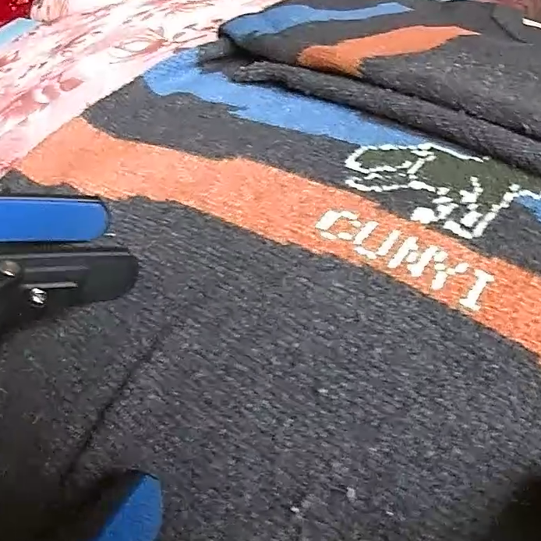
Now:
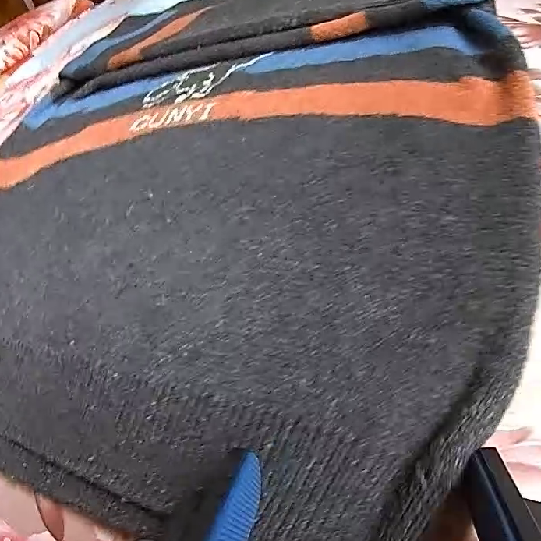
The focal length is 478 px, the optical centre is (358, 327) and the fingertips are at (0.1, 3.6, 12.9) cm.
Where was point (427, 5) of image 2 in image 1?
out of view
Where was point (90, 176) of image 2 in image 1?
[224, 290]
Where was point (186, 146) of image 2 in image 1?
[431, 365]
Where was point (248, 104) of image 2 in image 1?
out of view
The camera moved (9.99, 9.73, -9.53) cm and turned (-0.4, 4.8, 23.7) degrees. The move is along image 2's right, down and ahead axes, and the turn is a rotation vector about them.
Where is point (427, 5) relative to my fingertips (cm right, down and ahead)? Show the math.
Match in image 1: out of view, so can't triangulate
Depth: about 23.3 cm
Right of the camera: about 4.1 cm
Down from the camera: about -19.0 cm
From the fingertips = (right, down, depth) - fingertips = (4.1, -19.0, 23.3) - (0.1, 3.6, 12.9) = (4.0, -22.6, 10.4) cm
Between the fingers? no
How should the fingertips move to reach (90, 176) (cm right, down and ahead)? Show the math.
Match in image 1: (224, 290)
Lens distortion: too large to triangulate
Depth: about 22.5 cm
Right of the camera: about -14.8 cm
Down from the camera: about -8.4 cm
From the fingertips = (right, down, depth) - fingertips = (-14.8, -8.4, 22.5) - (0.1, 3.6, 12.9) = (-14.9, -12.0, 9.6) cm
Between the fingers? no
